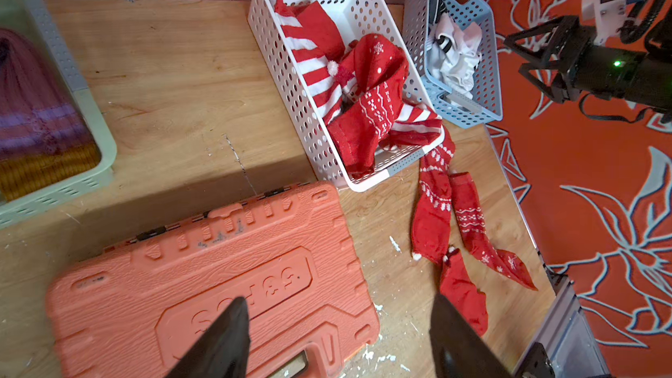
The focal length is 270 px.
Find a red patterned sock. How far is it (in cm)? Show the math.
Location: (459, 289)
Edges: (444, 261), (485, 331)
Apparent size = sqrt((485 - 444)^2 + (331 - 261)^2) = 81 px
Physical size: about 14.2 cm
Depth = focal length * physical size / apparent size = 270 * 14.2 / 81 = 47.3 cm
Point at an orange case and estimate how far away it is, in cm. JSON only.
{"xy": [132, 306], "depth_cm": 22.0}
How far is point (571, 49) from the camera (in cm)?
37.4
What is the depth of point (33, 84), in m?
0.228
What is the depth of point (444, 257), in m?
0.459
